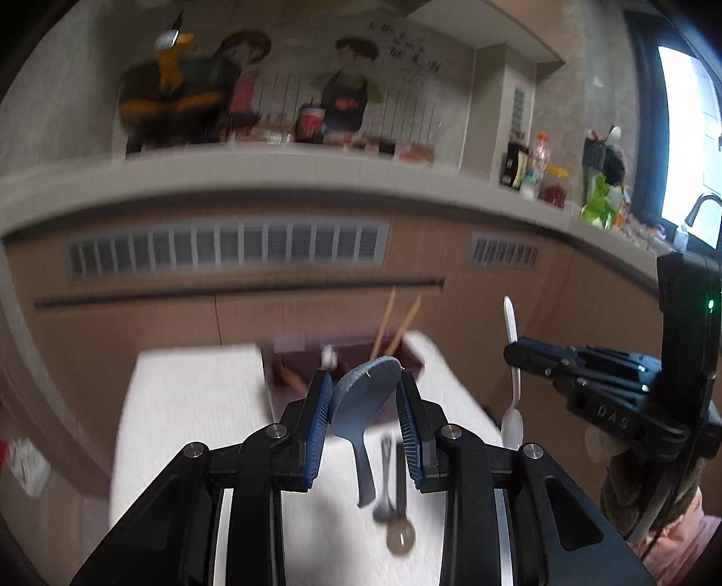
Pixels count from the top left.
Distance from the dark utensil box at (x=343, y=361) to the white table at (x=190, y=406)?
23.7 cm

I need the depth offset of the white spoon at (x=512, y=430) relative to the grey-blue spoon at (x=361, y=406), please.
6.9 cm

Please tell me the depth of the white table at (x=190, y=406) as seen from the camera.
32.5 cm

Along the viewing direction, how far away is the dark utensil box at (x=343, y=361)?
35.0 cm

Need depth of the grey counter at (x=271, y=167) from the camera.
32.7 cm

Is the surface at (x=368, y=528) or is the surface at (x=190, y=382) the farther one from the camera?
the surface at (x=190, y=382)

